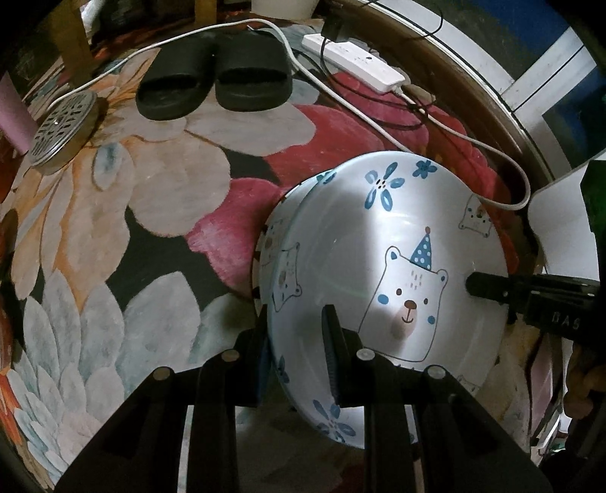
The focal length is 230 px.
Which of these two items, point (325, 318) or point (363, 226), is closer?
point (325, 318)

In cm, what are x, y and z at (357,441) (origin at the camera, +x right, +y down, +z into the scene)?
(3.1, 10.5, 9.5)

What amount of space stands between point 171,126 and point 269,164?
5.12 inches

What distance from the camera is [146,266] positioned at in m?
0.167

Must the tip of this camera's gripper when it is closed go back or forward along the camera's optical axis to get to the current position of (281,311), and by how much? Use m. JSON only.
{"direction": "back", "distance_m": 0.029}

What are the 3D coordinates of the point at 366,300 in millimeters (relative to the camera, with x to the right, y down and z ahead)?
(39, 29, 135)

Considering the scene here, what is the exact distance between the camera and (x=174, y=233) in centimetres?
18.0

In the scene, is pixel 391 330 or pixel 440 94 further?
pixel 440 94

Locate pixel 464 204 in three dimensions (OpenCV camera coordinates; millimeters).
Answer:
(124, -37, 143)

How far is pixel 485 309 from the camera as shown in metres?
0.140

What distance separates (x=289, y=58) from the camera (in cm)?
24.1

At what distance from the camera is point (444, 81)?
31.4 centimetres

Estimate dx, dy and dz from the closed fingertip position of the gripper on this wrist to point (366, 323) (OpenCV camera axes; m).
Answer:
(0.040, 0.008, 0.003)

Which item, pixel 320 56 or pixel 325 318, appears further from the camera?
pixel 320 56

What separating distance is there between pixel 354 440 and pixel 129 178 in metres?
0.286

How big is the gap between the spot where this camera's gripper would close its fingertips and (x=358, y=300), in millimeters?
35

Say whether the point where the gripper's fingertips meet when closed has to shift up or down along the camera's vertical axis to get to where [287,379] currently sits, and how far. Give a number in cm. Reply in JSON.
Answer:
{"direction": "down", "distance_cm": 2.2}

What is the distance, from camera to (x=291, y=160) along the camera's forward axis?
222 millimetres

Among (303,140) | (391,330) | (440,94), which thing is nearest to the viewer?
(391,330)

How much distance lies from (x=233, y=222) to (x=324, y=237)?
3.93 inches

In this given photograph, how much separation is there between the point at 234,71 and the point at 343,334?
284 millimetres

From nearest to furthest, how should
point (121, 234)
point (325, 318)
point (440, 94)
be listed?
point (325, 318)
point (121, 234)
point (440, 94)

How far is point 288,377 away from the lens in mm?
95

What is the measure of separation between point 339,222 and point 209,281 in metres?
0.114

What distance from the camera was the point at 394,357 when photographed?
13.5 cm

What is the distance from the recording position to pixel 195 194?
0.193m

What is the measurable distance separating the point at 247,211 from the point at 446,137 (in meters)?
0.348
